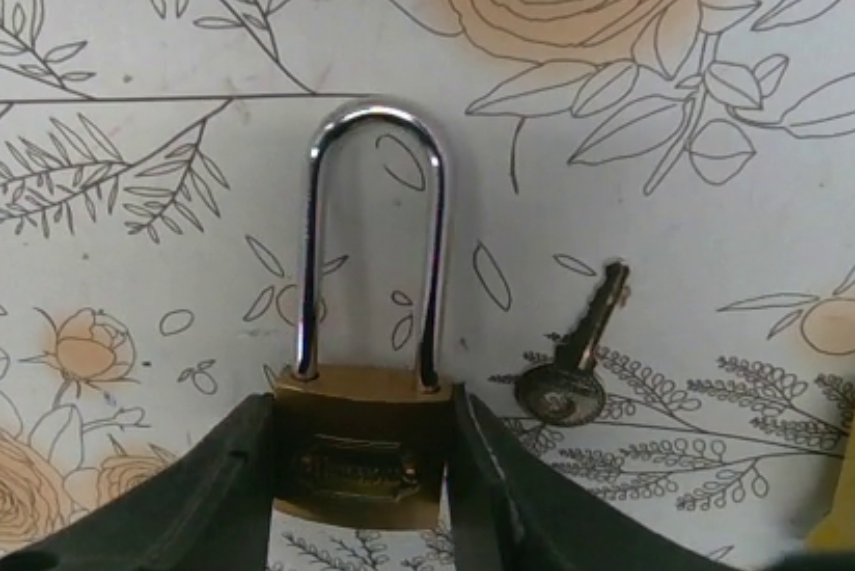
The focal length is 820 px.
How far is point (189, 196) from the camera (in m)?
0.141
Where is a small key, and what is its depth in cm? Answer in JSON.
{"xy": [561, 389], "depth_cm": 14.4}
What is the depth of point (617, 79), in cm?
11.7
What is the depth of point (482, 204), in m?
0.131
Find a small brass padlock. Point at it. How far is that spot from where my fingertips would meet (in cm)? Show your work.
Where the fingertips would meet: pixel (362, 415), depth ~ 14.9 cm
Small brass padlock: pixel (362, 430), depth ~ 14.3 cm
Forward = object depth - fingertip depth = 14.3 - 14.9 = -0.6 cm
Right of the fingertips ~ 0.0 cm
Down from the fingertips ~ 0.2 cm
Distance = sqrt(forward**2 + right**2 + down**2) = sqrt((-0.6)**2 + 0.0**2 + 0.2**2) = 0.6 cm
